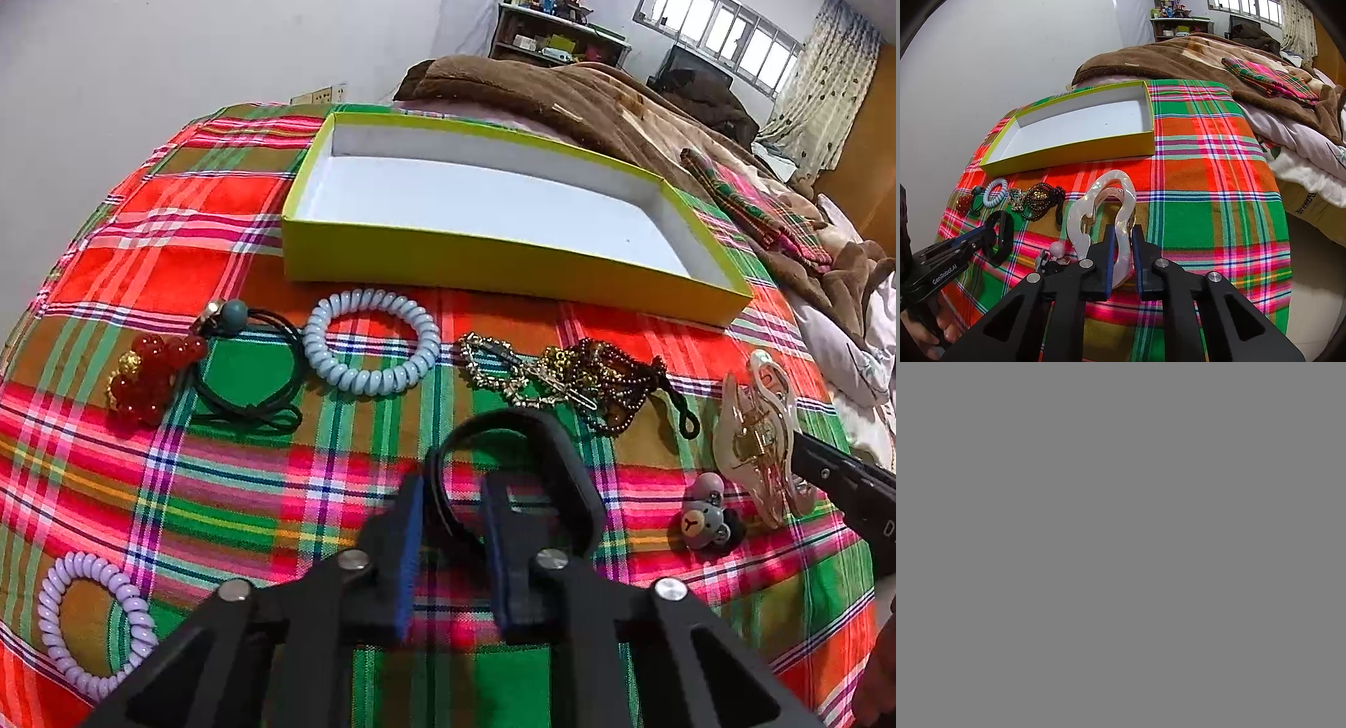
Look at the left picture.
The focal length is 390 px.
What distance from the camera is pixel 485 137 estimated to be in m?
0.257

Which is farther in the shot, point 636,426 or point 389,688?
point 636,426

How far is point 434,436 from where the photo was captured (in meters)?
0.140

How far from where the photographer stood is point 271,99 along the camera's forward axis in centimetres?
79.7

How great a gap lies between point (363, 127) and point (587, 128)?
30.9 centimetres

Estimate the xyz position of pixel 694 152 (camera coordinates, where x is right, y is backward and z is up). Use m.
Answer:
(0.490, -0.584, 0.429)

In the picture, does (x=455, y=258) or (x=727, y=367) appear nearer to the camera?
(x=455, y=258)

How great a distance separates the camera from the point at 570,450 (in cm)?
12.5

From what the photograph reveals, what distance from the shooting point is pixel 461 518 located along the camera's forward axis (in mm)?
124

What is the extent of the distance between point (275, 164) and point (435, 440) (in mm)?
229

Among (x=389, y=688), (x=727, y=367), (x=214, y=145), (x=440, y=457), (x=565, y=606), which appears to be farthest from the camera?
(x=214, y=145)

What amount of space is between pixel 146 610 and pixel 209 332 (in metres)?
0.110

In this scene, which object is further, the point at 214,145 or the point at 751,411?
the point at 214,145

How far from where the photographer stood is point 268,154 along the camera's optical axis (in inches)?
9.54

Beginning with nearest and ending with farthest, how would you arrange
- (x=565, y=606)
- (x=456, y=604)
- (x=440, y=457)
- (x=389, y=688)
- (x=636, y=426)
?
(x=565, y=606), (x=389, y=688), (x=456, y=604), (x=440, y=457), (x=636, y=426)

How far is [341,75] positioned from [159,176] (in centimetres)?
109.6

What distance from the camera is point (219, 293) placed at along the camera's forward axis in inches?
6.25

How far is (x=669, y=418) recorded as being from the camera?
16.6 centimetres

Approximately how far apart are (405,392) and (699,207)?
41.7 cm

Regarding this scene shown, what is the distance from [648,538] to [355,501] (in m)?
0.111

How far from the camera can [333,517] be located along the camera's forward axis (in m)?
0.116

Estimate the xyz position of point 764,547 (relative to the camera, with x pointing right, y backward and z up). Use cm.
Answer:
(15.8, -13.2, -8.9)

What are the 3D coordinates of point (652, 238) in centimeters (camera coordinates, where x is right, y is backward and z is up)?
(15.9, -26.6, 9.9)
